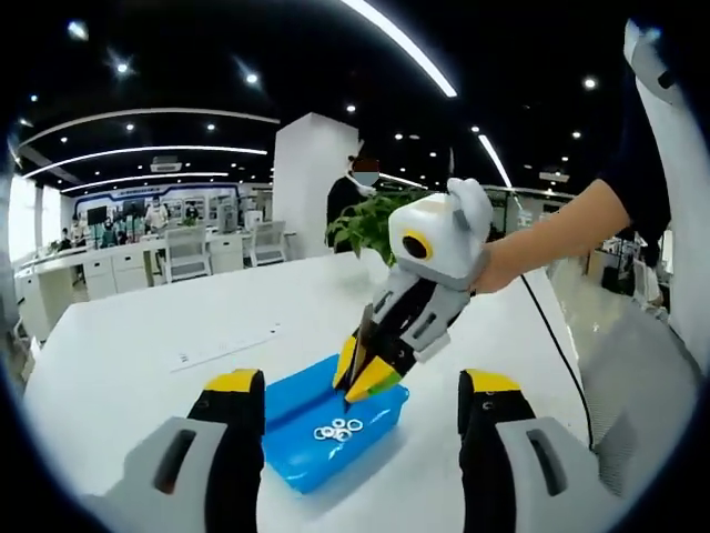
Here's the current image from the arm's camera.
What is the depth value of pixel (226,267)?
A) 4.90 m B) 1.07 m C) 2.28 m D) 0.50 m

C

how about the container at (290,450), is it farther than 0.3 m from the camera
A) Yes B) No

B

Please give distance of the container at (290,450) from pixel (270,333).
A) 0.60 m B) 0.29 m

B

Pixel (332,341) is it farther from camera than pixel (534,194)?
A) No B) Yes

A

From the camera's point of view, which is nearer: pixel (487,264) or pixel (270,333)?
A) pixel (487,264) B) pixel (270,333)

A

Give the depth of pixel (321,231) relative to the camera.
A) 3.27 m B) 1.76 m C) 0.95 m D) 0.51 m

A

